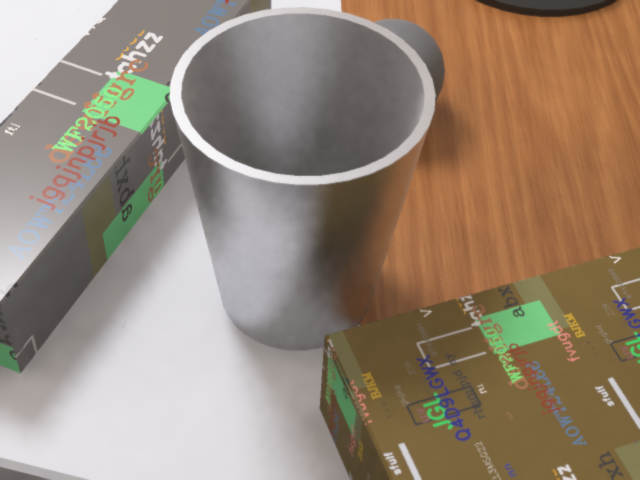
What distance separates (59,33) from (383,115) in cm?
18.2

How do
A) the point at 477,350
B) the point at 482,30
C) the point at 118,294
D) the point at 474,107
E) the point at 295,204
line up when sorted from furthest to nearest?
the point at 482,30, the point at 474,107, the point at 118,294, the point at 477,350, the point at 295,204

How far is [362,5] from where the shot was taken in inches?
18.72

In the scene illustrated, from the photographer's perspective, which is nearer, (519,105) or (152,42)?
(152,42)

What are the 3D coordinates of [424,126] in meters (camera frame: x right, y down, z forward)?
(0.028, -0.031, 0.297)

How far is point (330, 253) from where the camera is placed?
0.310 metres

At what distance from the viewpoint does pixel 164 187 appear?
401 mm

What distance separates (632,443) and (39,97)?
0.734 ft

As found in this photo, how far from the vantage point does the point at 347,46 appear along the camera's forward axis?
331 mm

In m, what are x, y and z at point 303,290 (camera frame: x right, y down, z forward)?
(-0.005, 0.015, 0.324)

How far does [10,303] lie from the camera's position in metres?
0.324

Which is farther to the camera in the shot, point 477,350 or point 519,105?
point 519,105

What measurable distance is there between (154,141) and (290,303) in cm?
8.7

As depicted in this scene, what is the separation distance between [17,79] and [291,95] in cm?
14.5

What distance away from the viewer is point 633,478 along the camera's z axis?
0.284 m

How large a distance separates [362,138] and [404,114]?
2.7 cm

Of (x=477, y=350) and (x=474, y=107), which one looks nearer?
(x=477, y=350)

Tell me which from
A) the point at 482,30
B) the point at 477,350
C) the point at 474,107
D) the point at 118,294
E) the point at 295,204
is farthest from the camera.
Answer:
the point at 482,30

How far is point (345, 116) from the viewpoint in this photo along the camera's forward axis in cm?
34.8

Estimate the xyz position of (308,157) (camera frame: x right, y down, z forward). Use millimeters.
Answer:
(-4, -27, 363)

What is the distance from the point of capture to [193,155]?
0.968 feet

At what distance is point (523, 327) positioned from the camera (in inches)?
12.40

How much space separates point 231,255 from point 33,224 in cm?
6.6
